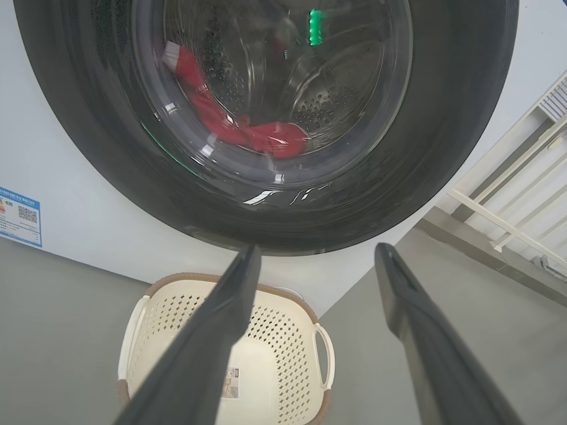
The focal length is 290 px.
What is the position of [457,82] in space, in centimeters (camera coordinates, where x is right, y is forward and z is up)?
(18.3, 28.8, 13.9)

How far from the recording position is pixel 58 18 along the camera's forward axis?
28.2 cm

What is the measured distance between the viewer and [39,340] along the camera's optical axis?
422 millimetres

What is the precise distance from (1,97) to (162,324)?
14.31 inches

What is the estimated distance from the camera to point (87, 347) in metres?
0.443

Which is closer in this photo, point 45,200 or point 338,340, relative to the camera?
point 45,200

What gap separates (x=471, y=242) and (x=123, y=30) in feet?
5.131

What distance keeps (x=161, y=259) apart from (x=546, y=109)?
4.937 feet

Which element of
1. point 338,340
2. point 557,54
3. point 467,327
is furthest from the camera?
point 467,327

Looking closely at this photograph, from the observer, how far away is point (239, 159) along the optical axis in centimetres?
43.0

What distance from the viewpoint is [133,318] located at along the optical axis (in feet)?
1.303

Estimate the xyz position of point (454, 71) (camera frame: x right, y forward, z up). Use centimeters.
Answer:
(17.9, 28.7, 14.9)

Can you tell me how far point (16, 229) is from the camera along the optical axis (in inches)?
18.48

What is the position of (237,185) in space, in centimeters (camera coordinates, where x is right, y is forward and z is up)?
(-6.5, 42.9, 3.9)

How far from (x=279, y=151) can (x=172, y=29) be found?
193 millimetres

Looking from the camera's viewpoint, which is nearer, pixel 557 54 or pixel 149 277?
pixel 557 54

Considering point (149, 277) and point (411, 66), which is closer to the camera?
point (411, 66)

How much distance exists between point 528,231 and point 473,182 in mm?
468

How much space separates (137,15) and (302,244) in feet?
1.044

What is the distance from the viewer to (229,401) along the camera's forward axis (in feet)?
1.573

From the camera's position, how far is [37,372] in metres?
0.396

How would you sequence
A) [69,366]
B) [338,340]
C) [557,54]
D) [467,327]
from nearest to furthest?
1. [557,54]
2. [69,366]
3. [338,340]
4. [467,327]

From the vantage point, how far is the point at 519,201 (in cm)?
131.1
